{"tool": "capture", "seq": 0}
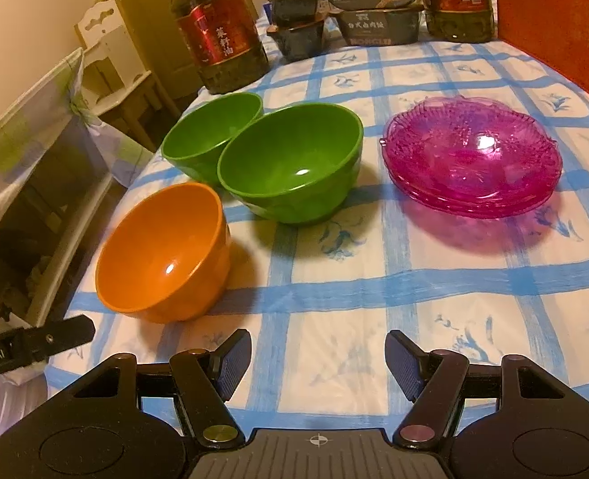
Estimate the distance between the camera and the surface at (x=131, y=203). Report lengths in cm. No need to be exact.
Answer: 51
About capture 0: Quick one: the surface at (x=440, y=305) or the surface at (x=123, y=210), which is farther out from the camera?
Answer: surface at (x=123, y=210)
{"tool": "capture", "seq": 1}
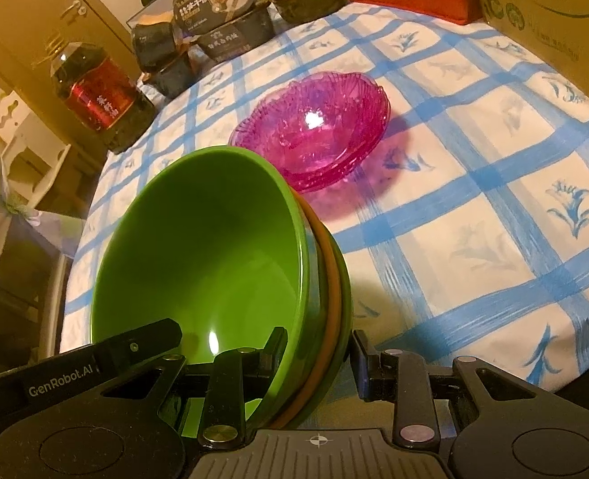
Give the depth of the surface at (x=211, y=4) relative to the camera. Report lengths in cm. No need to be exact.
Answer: 58
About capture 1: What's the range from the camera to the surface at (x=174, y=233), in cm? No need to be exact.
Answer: 18
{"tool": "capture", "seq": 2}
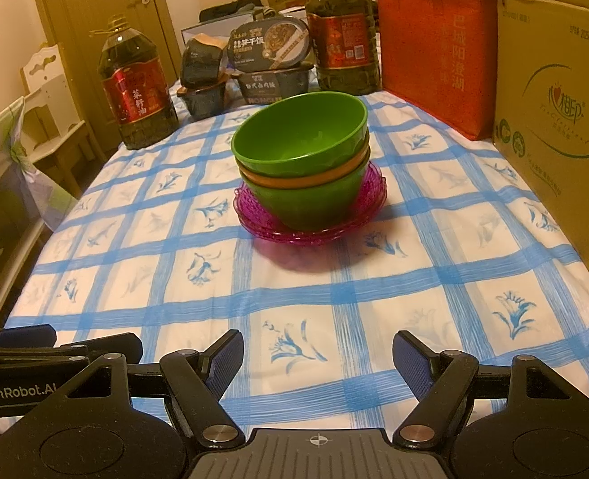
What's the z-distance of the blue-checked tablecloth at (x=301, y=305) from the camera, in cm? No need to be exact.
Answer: 33
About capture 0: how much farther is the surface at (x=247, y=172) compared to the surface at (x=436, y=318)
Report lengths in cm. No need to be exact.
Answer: 12
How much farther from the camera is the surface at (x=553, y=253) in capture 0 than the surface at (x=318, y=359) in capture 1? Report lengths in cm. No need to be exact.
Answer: 12
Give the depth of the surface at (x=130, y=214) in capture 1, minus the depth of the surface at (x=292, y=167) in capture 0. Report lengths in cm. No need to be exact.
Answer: -21
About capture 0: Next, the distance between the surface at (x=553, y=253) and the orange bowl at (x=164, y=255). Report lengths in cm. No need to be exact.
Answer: 40
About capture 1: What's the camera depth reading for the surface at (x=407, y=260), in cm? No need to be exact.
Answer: 26
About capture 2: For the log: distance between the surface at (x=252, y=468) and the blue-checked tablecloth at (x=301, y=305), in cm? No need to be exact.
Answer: 29
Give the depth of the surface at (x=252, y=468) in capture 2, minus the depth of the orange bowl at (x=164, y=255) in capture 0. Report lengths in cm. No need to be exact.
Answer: -32
